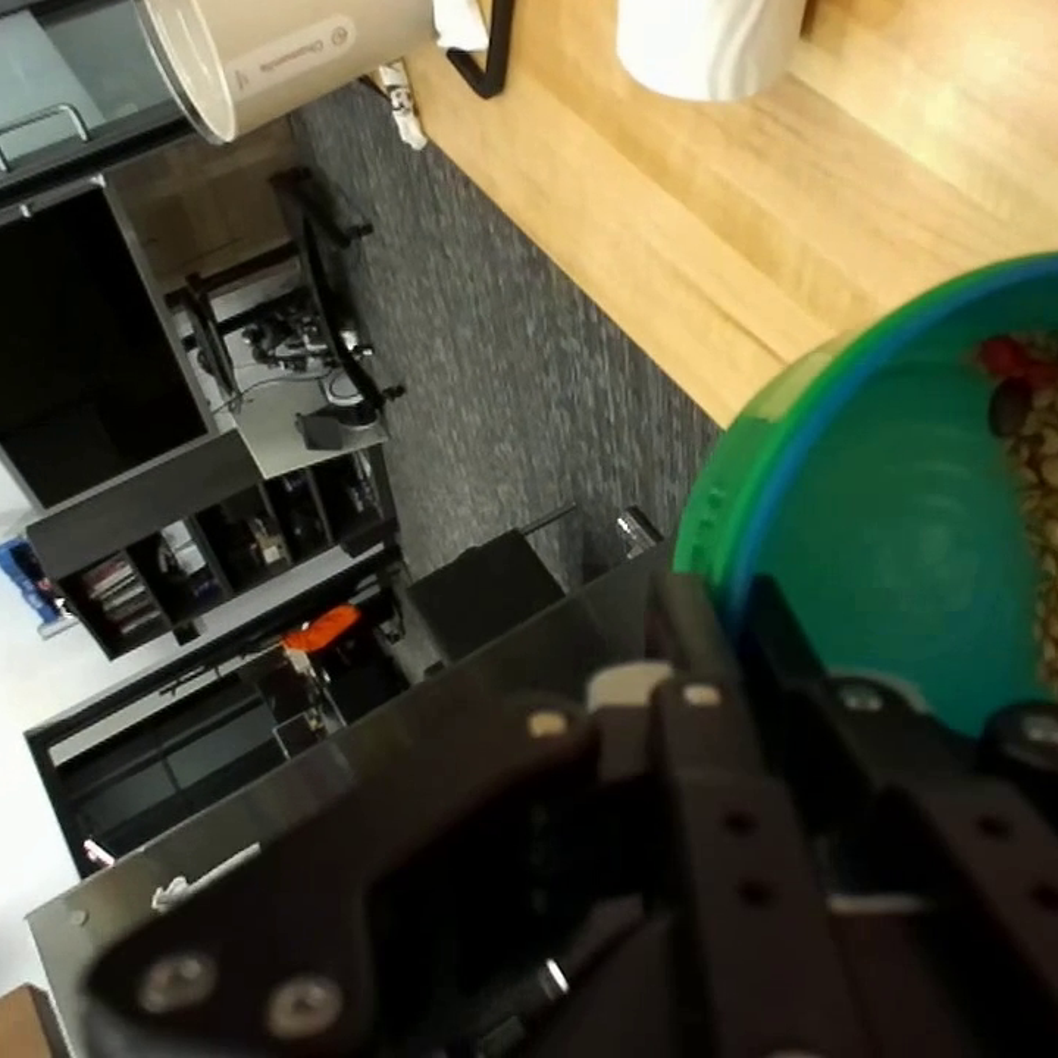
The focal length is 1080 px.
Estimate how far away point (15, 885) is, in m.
4.675
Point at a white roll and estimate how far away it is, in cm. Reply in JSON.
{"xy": [706, 49], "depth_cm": 29.7}
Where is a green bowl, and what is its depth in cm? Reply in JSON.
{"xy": [855, 501], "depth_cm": 19.8}
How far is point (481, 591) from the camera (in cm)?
279.2
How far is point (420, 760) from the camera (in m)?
0.112
